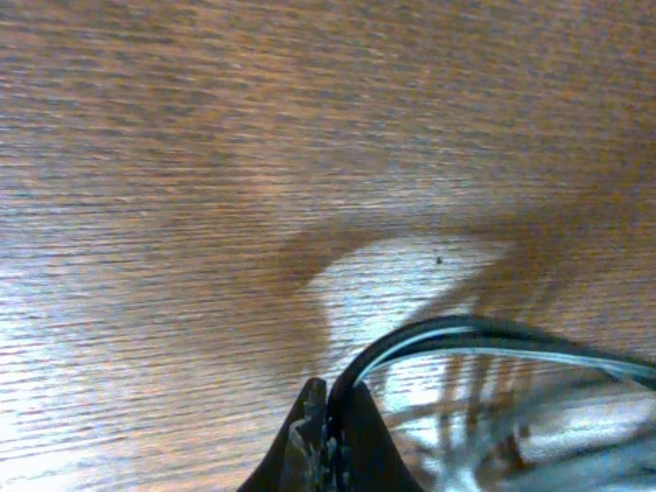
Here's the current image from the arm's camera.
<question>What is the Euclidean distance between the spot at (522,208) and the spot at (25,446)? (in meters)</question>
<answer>0.119 m</answer>
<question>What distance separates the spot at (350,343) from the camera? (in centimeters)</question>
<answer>10.3 cm</answer>
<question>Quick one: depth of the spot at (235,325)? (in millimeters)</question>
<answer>94 mm</answer>
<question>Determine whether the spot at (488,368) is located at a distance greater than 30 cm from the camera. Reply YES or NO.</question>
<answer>NO</answer>
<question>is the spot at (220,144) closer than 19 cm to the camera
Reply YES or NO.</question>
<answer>YES</answer>
